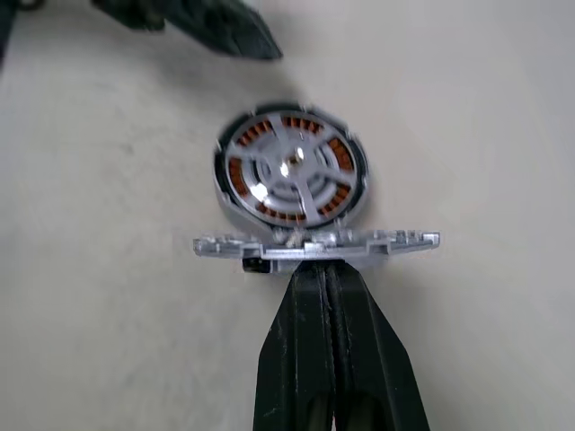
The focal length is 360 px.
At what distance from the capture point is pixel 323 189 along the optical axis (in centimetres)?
19.7

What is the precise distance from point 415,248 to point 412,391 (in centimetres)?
5.2

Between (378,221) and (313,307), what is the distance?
0.140 m

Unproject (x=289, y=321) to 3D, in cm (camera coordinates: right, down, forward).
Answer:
(0.1, 2.2, 7.1)

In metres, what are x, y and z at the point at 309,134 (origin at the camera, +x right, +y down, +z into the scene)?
(0.015, -0.047, 0.209)

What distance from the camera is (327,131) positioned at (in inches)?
8.30

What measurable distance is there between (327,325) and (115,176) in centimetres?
18.0

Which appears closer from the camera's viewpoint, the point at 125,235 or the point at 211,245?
the point at 211,245

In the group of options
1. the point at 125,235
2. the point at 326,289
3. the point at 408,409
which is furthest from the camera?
the point at 125,235

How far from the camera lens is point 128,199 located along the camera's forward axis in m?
0.202

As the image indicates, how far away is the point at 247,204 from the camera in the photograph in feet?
0.612

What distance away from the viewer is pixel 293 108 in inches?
8.51

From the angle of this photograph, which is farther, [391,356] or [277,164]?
[277,164]

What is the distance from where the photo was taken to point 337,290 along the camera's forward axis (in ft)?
0.256

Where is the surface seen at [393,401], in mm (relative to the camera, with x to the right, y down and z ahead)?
(19, 32, 59)

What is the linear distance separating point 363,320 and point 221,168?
141 millimetres

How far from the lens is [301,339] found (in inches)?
2.58

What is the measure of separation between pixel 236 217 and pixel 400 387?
139mm

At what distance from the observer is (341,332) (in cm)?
6.9

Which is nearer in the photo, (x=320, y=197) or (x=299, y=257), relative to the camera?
(x=299, y=257)

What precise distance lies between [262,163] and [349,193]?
5.1cm

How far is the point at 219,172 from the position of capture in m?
0.192

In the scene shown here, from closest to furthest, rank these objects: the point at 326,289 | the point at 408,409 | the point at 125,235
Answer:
the point at 408,409
the point at 326,289
the point at 125,235
